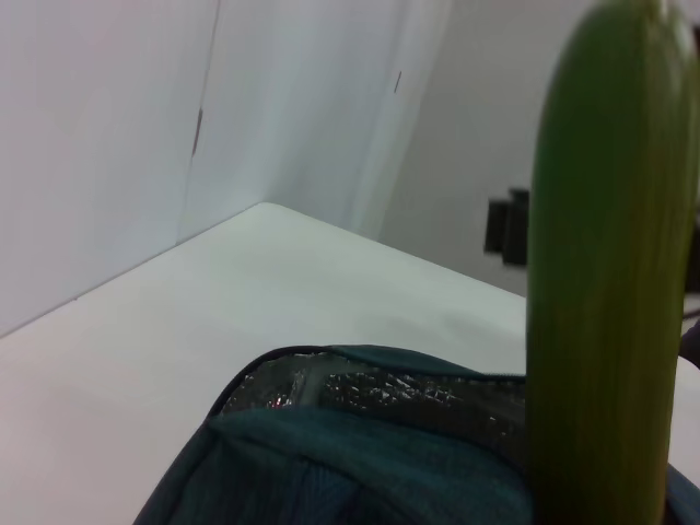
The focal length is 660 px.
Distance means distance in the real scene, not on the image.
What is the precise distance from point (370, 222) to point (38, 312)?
1052 mm

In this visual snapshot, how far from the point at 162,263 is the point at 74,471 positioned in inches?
11.14

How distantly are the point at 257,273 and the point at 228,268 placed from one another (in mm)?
31

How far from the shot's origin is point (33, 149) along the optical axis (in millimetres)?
421

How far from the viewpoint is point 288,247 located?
0.782 metres

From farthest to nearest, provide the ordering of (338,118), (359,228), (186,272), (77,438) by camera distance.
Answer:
(359,228), (338,118), (186,272), (77,438)

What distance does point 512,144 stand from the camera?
147.6 centimetres

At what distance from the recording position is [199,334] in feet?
1.872

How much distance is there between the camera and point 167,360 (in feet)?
1.724

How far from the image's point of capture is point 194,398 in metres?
0.495

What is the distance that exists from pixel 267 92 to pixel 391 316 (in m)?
0.274

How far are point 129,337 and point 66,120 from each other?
0.182 meters

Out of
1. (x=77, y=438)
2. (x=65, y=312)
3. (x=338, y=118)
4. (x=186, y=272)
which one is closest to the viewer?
(x=77, y=438)

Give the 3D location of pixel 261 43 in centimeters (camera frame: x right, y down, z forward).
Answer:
(-7.9, -21.7, 65.4)

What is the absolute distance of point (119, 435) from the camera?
17.33 inches

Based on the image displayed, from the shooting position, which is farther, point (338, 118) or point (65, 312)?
point (338, 118)

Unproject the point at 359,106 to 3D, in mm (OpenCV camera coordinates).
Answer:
(26, -254, 1063)

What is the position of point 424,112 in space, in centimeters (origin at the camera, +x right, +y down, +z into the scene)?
(18.5, -34.7, 150.9)

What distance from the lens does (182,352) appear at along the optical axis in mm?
539

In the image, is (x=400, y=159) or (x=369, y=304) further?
(x=400, y=159)

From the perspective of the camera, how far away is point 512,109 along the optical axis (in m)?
1.448

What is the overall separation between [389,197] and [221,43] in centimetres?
104.8

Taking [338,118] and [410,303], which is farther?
[338,118]
